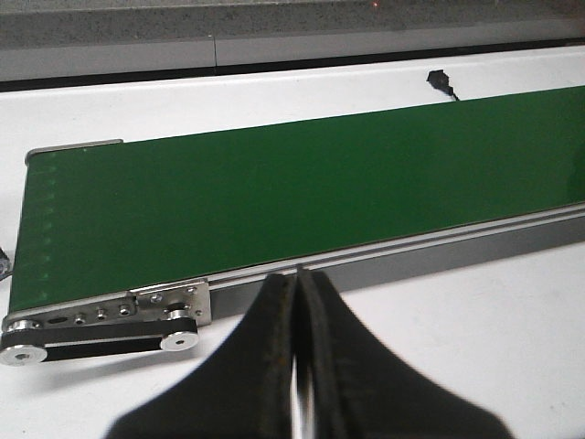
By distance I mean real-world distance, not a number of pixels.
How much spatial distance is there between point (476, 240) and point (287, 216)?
0.165m

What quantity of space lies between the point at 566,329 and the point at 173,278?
1.081 ft

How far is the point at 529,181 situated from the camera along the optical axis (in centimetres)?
39.9

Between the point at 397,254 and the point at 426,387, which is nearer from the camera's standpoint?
the point at 426,387

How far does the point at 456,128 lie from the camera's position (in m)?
0.440

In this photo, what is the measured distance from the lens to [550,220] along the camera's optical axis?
15.41 inches

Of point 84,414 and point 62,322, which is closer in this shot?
point 62,322

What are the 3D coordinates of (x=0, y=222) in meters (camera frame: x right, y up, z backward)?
(-0.271, -0.022, -0.418)

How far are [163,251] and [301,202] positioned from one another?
0.376 feet

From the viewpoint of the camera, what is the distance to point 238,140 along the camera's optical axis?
41.0cm

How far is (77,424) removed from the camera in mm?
315

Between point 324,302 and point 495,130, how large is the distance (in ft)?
1.316

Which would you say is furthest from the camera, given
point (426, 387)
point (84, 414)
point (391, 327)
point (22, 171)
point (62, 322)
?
point (22, 171)

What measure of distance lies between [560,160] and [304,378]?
0.408 metres

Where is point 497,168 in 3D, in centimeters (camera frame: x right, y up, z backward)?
(18.5, 2.8, -40.8)

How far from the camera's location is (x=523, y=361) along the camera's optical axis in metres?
0.364

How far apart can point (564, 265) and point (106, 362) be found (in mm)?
413

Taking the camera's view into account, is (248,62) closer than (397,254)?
No

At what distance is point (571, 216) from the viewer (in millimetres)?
397

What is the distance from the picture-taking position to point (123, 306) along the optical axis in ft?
1.006

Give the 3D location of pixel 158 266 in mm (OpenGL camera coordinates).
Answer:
(-96, -48, -321)

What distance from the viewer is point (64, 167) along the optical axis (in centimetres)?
37.5

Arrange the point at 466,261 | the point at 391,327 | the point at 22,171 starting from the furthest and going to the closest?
1. the point at 22,171
2. the point at 466,261
3. the point at 391,327
